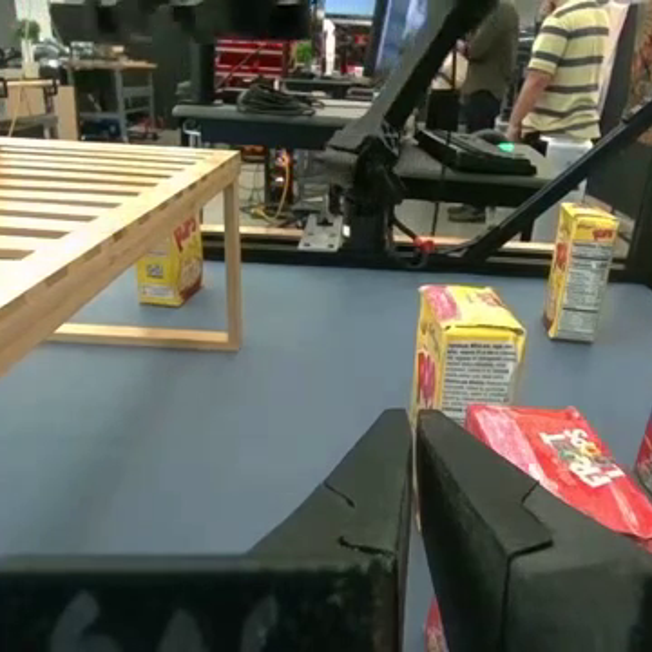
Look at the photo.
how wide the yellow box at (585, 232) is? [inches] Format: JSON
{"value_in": 2.2}
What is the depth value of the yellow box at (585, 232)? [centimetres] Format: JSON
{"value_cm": 53.2}
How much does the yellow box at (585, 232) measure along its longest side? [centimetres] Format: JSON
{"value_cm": 12.7}
